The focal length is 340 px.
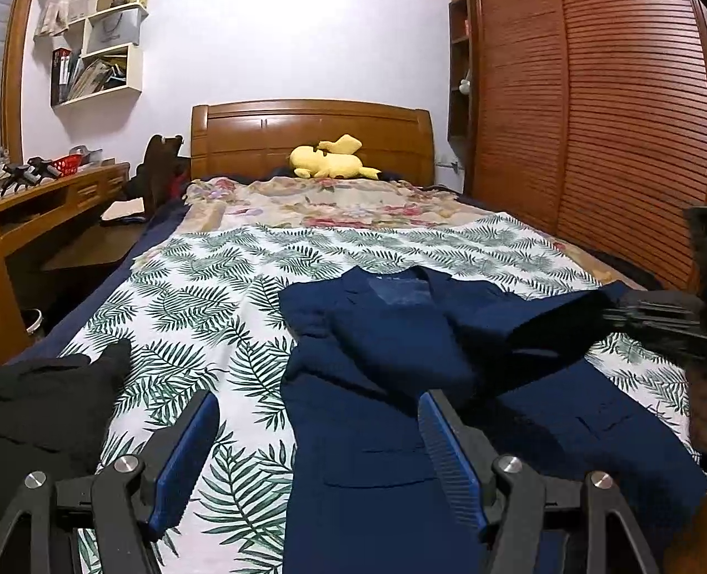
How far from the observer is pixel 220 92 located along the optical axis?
1.630 metres

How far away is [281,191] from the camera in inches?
58.37

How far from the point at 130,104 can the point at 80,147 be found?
1.307ft

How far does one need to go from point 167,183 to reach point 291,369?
1.264 meters

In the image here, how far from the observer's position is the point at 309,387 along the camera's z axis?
14.50 inches

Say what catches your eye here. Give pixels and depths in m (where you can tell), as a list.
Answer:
- navy blue jacket (382, 437): 0.303 m
- sleeve (538, 326): 0.256 m
- palm-leaf bedspread (194, 315): 0.501 m
- floral cover (327, 204)
- black garment (5, 426)
- yellow plush toy (327, 160): 1.676 m

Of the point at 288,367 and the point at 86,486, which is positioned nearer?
the point at 86,486

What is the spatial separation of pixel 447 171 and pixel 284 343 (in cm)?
202.6

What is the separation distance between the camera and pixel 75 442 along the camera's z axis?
0.671 ft

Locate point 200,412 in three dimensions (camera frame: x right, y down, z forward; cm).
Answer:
(-4.6, 3.8, 9.1)

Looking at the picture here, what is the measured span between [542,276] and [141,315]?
0.875 m

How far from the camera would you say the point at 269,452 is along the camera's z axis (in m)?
0.279

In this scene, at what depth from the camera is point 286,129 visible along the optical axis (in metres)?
1.733

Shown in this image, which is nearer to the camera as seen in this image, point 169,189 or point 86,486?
point 86,486

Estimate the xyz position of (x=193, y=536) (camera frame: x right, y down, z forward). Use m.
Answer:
(-0.111, 0.179, 0.177)

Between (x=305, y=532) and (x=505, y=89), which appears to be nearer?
(x=305, y=532)

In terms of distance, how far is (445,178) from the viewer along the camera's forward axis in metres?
2.149

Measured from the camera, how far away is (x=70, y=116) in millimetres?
1327
